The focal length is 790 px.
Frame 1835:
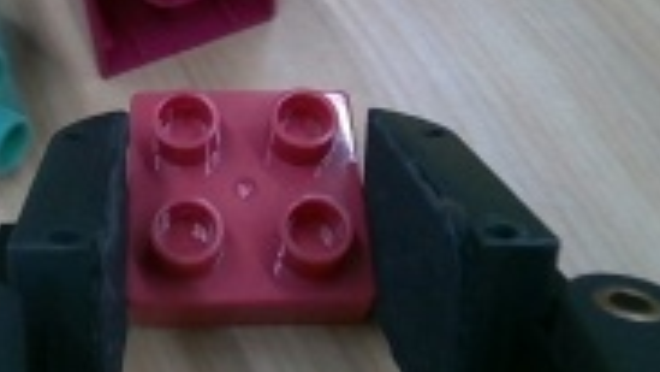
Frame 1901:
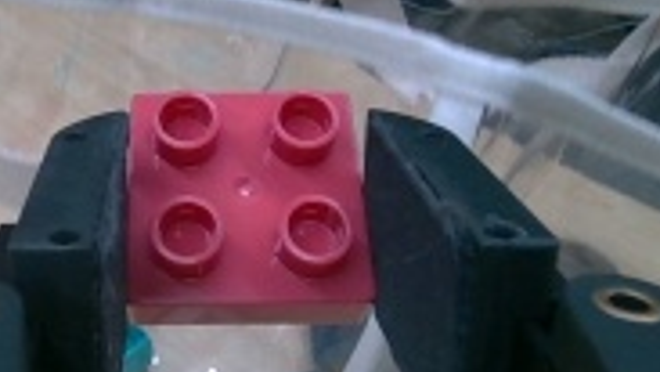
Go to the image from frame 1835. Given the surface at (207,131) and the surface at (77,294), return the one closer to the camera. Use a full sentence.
In the depth comparison of the surface at (207,131) and the surface at (77,294), the closer one is the surface at (77,294).
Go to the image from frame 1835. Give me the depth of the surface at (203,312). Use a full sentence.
The camera depth at the surface at (203,312) is 9.4 cm.
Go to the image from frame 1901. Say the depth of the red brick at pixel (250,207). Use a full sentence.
The distance between the camera and the red brick at pixel (250,207) comes out to 10.9 cm.
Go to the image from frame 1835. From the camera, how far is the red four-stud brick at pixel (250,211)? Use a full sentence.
The red four-stud brick at pixel (250,211) is at a depth of 9.1 cm.
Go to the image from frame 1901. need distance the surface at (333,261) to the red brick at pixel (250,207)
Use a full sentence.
The 3D distance between the surface at (333,261) and the red brick at pixel (250,207) comes to 1.7 cm.
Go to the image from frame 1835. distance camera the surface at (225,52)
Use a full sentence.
The photo places the surface at (225,52) at a depth of 12.8 cm.
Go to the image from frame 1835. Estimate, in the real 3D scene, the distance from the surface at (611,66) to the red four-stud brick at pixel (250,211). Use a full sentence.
Measured point to point, the surface at (611,66) and the red four-stud brick at pixel (250,211) are 7.3 cm apart.
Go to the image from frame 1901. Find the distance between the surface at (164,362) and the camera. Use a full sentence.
The surface at (164,362) sits 34.0 cm from the camera.
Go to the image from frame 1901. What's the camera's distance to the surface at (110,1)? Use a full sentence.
The surface at (110,1) lies at roughly 18.4 cm from the camera.
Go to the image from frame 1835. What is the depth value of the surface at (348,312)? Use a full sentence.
As far as I can tell, the surface at (348,312) is 10.0 cm from the camera.
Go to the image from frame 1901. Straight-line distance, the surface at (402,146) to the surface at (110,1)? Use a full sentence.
A straight line from the surface at (402,146) to the surface at (110,1) would be 11.5 cm long.
